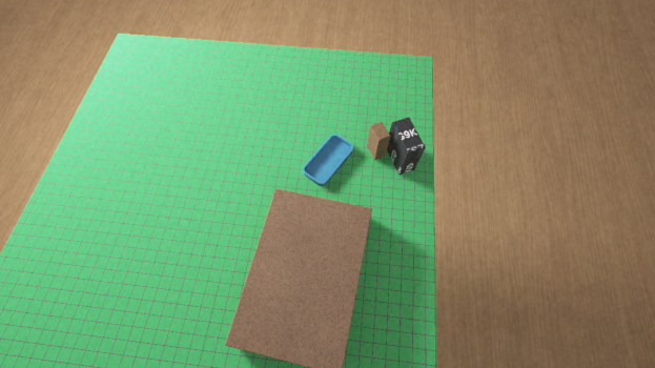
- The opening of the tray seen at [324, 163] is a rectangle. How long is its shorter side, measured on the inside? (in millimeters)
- 34 mm
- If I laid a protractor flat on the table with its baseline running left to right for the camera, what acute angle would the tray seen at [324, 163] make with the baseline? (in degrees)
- 52 deg
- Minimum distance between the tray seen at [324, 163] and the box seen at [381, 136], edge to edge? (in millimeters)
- 21 mm
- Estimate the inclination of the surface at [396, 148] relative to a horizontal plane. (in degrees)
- 90 deg
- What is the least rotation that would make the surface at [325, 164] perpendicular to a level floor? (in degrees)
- 90 deg
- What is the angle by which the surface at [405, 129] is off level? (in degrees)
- 0 deg
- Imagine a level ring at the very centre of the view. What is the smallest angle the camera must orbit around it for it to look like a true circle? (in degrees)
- 23 deg
